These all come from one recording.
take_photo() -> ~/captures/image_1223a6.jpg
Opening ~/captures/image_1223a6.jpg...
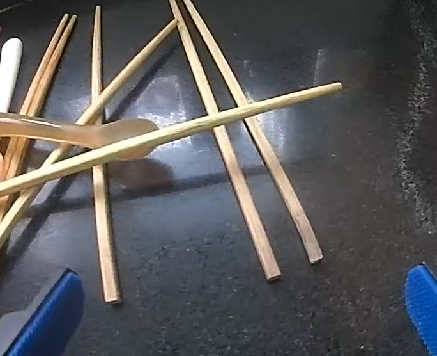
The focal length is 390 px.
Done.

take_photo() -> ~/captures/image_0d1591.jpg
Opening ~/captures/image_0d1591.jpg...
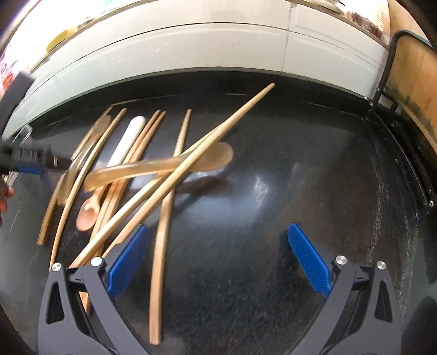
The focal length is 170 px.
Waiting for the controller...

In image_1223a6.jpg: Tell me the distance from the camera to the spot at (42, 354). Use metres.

Close to 0.085 m.

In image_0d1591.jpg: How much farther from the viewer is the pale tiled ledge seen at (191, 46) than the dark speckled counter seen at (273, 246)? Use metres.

The pale tiled ledge seen at (191, 46) is 0.084 m farther back.

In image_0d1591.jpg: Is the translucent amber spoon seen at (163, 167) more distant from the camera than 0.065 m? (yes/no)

Yes

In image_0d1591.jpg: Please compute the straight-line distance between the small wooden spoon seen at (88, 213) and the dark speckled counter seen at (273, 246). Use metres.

0.169 m or so.

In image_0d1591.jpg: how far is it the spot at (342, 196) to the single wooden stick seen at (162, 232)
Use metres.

roughly 0.176 m

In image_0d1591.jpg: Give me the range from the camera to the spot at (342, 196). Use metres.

0.141 m from the camera.

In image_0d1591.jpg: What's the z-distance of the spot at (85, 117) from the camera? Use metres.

Approximately 0.242 m.

